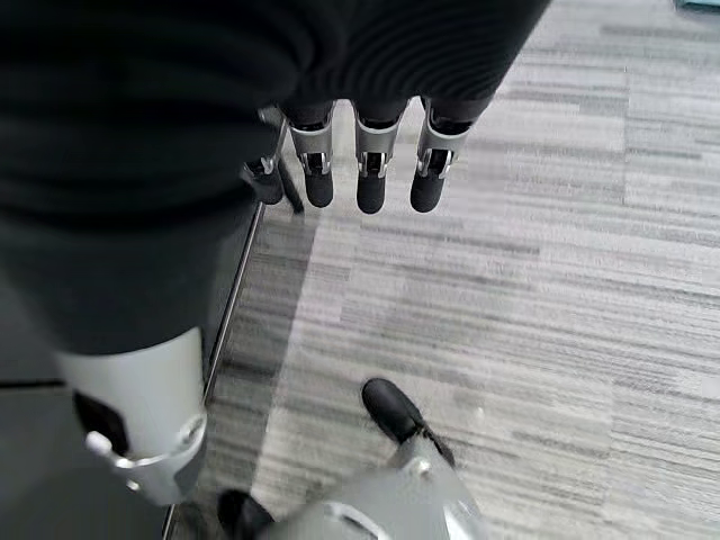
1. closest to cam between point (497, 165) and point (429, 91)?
Point (429, 91) is nearer.
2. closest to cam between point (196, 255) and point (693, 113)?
Point (196, 255) is nearer.
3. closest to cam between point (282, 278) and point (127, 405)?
Point (127, 405) is nearer.
